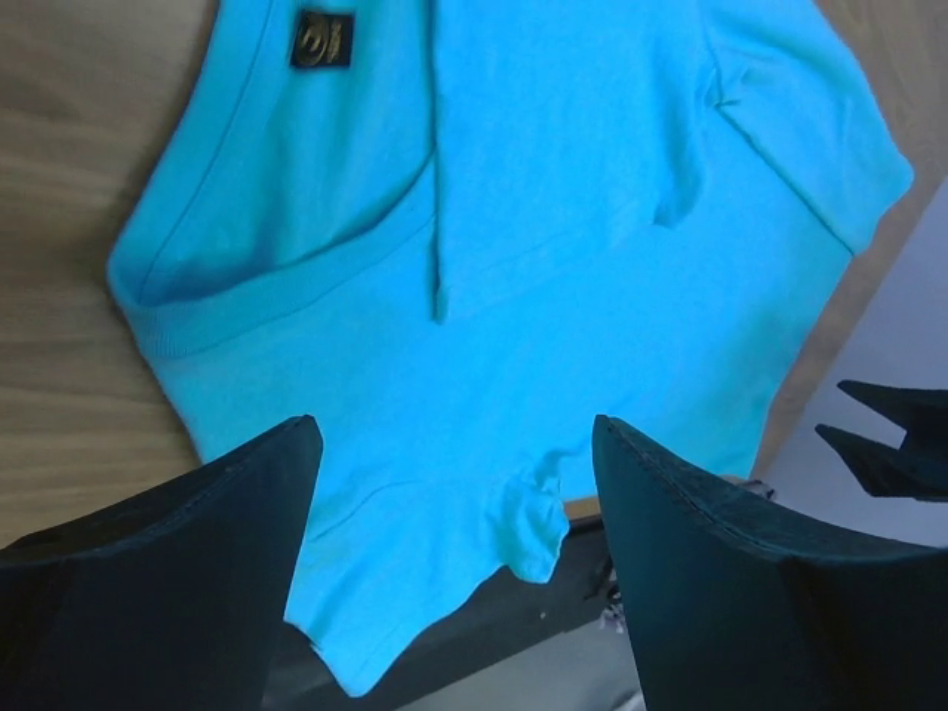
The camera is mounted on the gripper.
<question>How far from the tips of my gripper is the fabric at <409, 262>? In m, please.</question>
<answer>0.098</answer>
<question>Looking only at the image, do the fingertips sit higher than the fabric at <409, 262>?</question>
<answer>no</answer>
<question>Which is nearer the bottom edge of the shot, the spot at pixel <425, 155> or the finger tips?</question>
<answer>the finger tips</answer>
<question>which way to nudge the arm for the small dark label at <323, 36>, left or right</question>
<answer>left</answer>
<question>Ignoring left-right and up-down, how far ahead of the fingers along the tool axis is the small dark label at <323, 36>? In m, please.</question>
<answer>0.093</answer>
